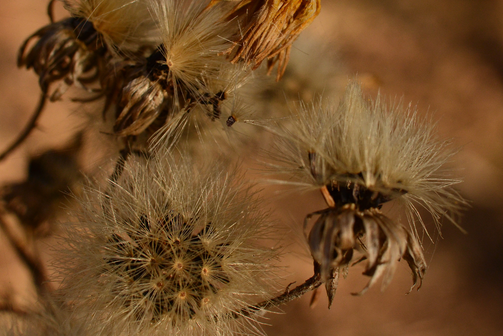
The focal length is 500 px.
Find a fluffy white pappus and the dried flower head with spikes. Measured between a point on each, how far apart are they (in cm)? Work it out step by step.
Fluffy white pappus: pixel (170, 259), depth ≈ 4.5 cm
Dried flower head with spikes: pixel (368, 180), depth ≈ 4.0 cm
Difference in the image plane ≈ 1.8 cm
Depth difference = 4.5 − 4.0 = 0.5 cm
Straight-line distance = √(difference in the image plane² + depth difference²) = √(1.8² + 0.5²) = 1.9 cm
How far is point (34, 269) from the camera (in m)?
0.066
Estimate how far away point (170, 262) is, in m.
0.045
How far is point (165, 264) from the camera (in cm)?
4.5
